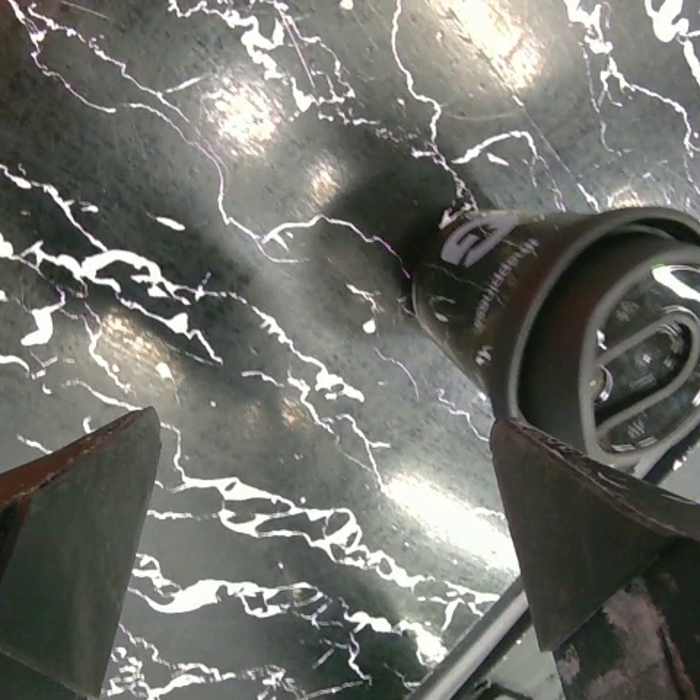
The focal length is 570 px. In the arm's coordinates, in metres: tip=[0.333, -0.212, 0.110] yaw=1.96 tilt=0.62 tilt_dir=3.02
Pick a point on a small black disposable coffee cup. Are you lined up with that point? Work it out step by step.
Small black disposable coffee cup: at (594, 324)
Going straight down, the gripper lands at: (252, 326)
Gap right in the picture ≈ 0.069 m
Gap up in the picture ≈ 0.027 m
Picture right, in the arm's axes = (cos(yaw), sin(yaw)) = (cos(1.96), sin(1.96)) = (-0.379, 0.925)
Picture up, in the arm's axes = (-sin(yaw), cos(yaw)) = (-0.925, -0.379)
Move = gap right * picture right + gap up * picture up = 0.069 * (-0.379, 0.925) + 0.027 * (-0.925, -0.379) = (-0.051, 0.054) m
Target = tip + move = (0.333, -0.212) + (-0.051, 0.054) = (0.282, -0.158) m
Distance to move = sqrt((-0.051)^2 + 0.054^2) = 0.074 m
Lined up (within 0.02 m)? 0.074 >= 0.02, so no
